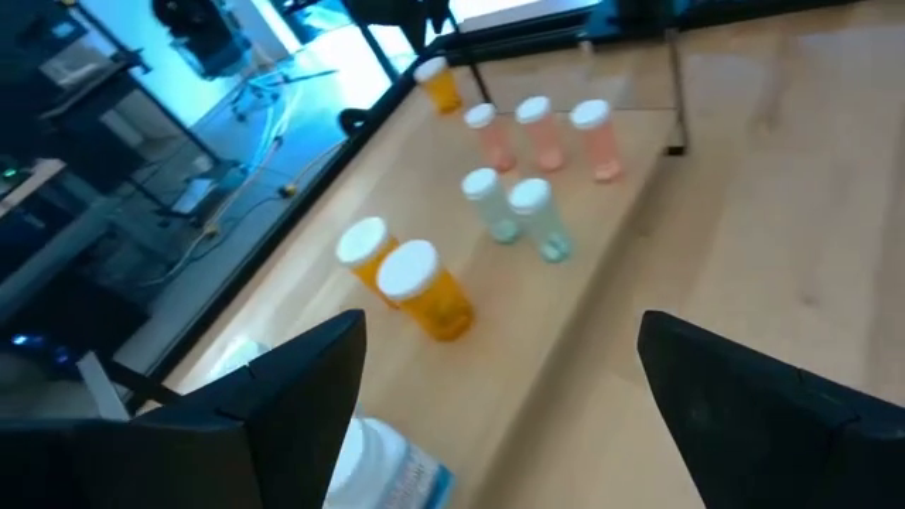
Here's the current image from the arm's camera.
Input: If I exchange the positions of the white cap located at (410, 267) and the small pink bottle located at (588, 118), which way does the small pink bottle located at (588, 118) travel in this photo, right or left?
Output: Left.
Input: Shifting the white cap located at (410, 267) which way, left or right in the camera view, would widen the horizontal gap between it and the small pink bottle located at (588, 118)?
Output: Left.
